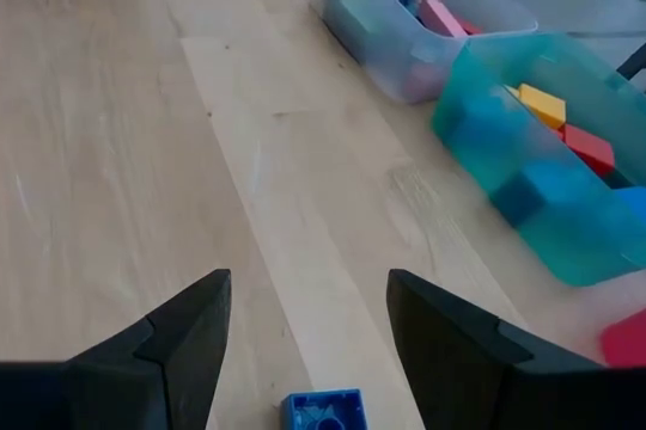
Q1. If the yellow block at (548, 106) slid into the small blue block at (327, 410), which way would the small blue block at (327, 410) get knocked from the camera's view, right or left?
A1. Left.

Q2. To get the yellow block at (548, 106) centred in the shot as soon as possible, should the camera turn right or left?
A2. Right.

